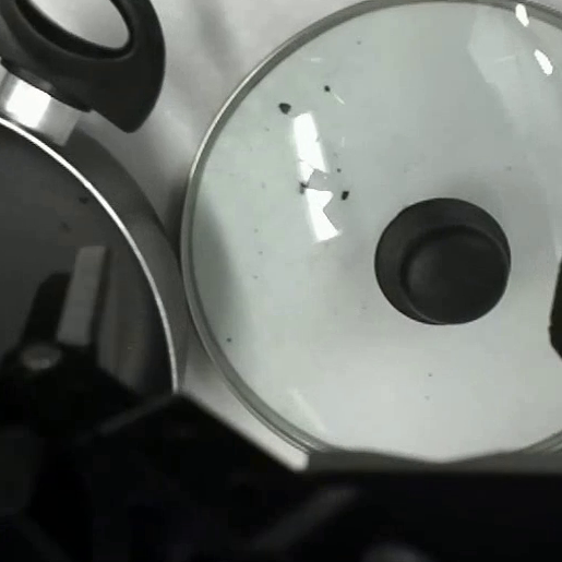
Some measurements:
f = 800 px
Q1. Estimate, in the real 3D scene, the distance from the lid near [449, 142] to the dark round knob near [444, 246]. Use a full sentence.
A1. The real-world distance between the lid near [449, 142] and the dark round knob near [444, 246] is approximately 66 millimeters.

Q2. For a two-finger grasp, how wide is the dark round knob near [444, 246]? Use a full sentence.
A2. The breadth of the dark round knob near [444, 246] is about 59 millimeters.

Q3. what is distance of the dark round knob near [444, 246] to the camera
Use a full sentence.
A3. Seen from the camera, the dark round knob near [444, 246] lies at a depth of 353 millimeters.

